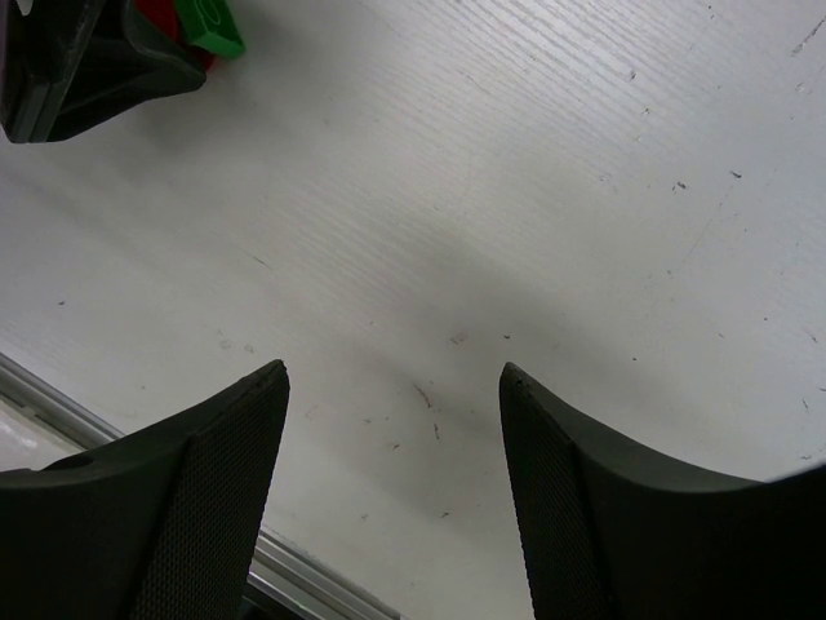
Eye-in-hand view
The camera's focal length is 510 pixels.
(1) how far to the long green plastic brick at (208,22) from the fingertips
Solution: 0.177 m in a straight line.
